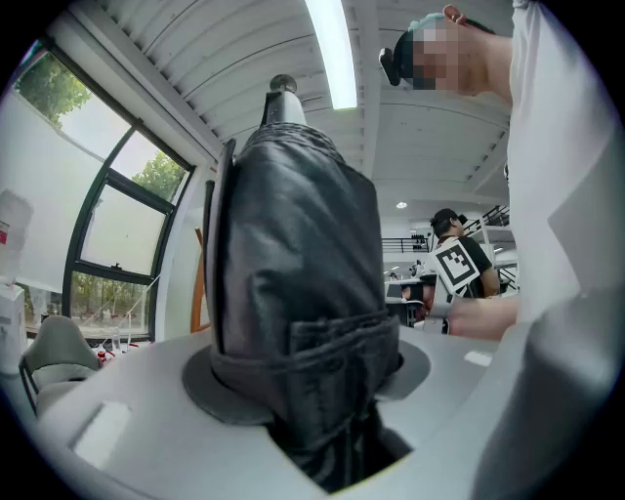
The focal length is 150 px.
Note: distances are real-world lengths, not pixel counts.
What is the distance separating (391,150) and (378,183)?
66.8 centimetres

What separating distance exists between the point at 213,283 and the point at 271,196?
49 mm

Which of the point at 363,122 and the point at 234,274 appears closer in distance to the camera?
the point at 234,274

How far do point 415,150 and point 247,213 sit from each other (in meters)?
2.524

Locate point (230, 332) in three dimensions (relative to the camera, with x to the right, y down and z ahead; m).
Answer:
(-0.038, 0.040, 0.059)

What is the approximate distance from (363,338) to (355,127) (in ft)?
6.881

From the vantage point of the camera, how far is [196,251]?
1.074m

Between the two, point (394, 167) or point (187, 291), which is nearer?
point (187, 291)

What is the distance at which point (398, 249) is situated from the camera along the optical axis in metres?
8.975

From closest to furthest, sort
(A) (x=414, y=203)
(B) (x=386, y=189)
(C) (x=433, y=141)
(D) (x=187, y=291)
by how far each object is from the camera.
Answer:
1. (D) (x=187, y=291)
2. (C) (x=433, y=141)
3. (B) (x=386, y=189)
4. (A) (x=414, y=203)

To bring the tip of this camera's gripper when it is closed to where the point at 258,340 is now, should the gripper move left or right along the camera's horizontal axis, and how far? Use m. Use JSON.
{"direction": "left", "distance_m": 0.032}

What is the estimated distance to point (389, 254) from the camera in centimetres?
892.4

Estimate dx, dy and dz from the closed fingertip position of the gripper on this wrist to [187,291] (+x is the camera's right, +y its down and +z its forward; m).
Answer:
(-1.030, 0.307, 0.871)

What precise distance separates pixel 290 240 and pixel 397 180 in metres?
2.893

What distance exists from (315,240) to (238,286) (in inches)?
1.54

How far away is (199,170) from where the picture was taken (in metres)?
1.521

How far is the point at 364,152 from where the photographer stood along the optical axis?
1757 mm

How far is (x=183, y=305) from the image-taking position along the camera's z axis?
38.04 inches

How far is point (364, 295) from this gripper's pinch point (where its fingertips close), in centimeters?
5.6

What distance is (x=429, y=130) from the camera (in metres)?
1.240

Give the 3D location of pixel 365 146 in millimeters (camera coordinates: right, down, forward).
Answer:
(712, -1337, 1658)

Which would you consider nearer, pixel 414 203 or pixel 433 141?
pixel 433 141

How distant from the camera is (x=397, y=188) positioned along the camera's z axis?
227.0 centimetres

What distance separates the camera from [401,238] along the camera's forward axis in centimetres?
870.0

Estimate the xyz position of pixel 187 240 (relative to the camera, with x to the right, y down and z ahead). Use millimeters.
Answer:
(-1165, -69, 1149)

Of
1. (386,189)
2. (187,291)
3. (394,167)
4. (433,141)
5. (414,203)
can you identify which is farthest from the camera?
(414,203)

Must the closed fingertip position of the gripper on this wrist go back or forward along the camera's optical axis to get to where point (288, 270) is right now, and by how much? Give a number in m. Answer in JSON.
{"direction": "back", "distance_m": 0.049}
